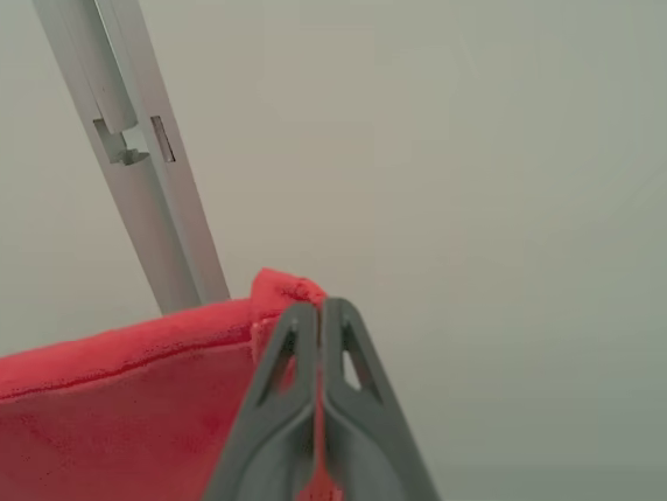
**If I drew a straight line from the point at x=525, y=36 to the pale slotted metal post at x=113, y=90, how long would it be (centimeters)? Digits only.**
27.9

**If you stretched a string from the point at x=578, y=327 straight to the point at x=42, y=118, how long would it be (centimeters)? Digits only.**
44.7

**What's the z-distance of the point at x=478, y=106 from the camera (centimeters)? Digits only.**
38.3

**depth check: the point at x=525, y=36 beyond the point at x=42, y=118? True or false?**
false

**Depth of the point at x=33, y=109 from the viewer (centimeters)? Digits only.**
43.1

